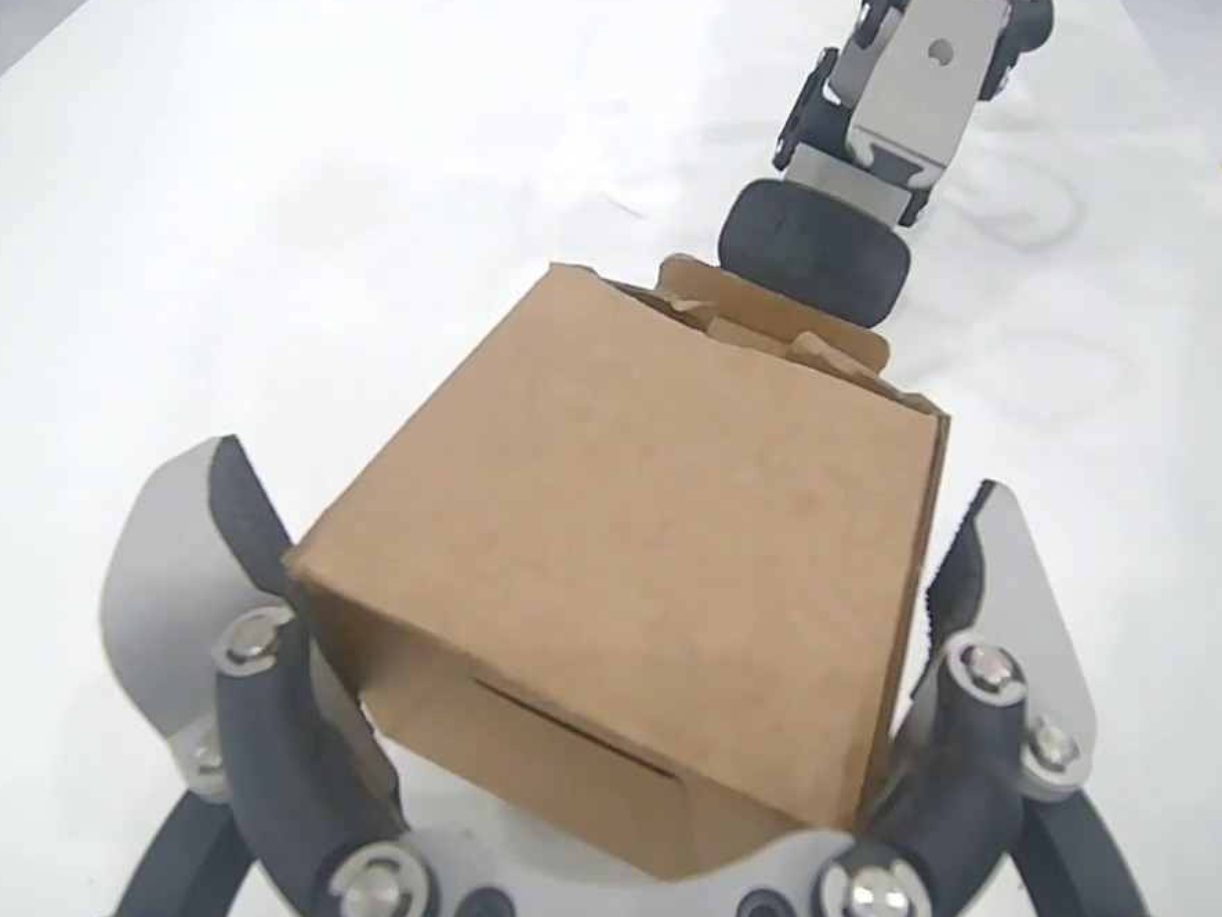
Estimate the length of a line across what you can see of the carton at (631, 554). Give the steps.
Real size ≈ 8.4 cm
Edges: (396, 433), (897, 692)
Apparent size = √((897 - 396)² + (692 - 433)²) = 564 px
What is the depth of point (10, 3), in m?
1.455
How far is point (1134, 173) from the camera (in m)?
0.311
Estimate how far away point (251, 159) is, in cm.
25.9
